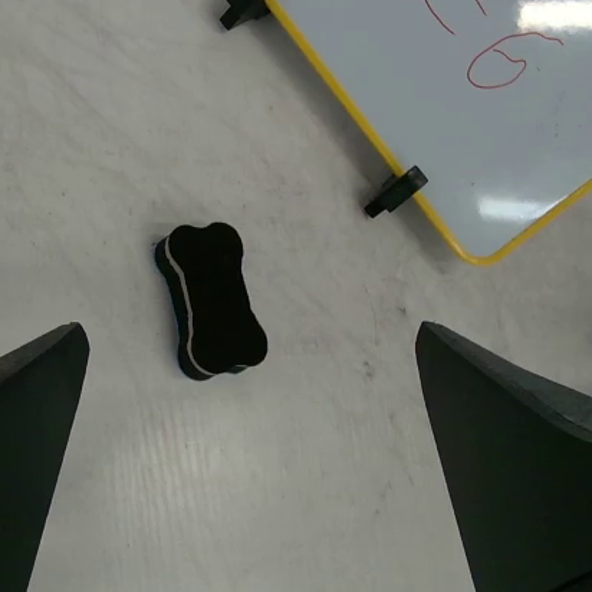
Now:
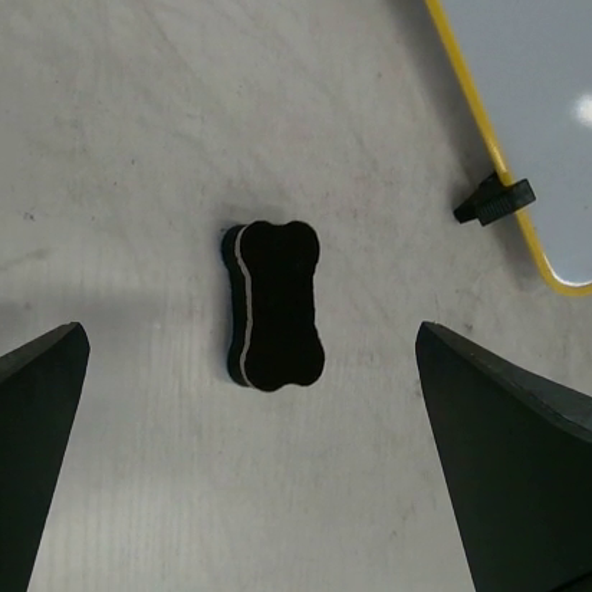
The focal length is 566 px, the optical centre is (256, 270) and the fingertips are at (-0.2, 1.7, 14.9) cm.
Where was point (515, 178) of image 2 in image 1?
[406, 168]
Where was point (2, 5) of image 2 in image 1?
out of view
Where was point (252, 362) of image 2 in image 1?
[197, 347]
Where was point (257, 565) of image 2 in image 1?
[245, 557]
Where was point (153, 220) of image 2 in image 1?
[88, 241]
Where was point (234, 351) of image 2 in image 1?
[182, 345]
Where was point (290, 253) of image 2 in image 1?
[216, 249]
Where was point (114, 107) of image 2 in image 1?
[40, 151]
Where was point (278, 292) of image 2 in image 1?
[211, 284]
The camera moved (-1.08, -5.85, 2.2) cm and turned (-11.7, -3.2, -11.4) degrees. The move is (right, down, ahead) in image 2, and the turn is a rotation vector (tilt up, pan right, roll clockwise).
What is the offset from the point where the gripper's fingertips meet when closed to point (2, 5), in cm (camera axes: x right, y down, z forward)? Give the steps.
Same point in image 1: out of view, so can't triangulate
Depth ≈ 20.3 cm
Right of the camera ≈ -9.2 cm
Down from the camera ≈ -9.7 cm
Offset = (right, down, depth) - fingertips = (-9.2, -9.7, 20.3) - (-0.2, 1.7, 14.9) = (-9.0, -11.4, 5.4) cm
Would closing now pinch that exact spot? no
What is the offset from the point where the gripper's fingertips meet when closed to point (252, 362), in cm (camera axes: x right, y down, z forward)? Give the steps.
Same point in image 1: (197, 347)
Lens distortion: small
Corrected for the turn = (197, 347) rotated by (11.7, 3.2, 11.4) degrees = (226, 222)
Parallax in y = 222 - 362 = -140 px
Pixels from centre = 222 - 270 = -48 px
Depth = (focal length * move down - pixels from centre * move ahead) / parallax = (566 * (-5.85) - (-48) * 2.2) / (-140) = (-3311.1 - (-105.6)) / (-140) = -3205.5 / (-140) = 22.9 cm
Right of the camera = (x - centre x) * depth / focal length = (252 - 256) * 22.9 / 566 = -0.2 cm
Down from the camera = (y - centre y) * depth / focal length = (362 - 270) * 22.9 / 566 = 3.7 cm
Offset = (right, down, depth) - fingertips = (-0.2, 3.7, 22.9) - (-0.2, 1.7, 14.9) = (0.0, 2.0, 8.0) cm
Would closing now pinch that exact spot? no
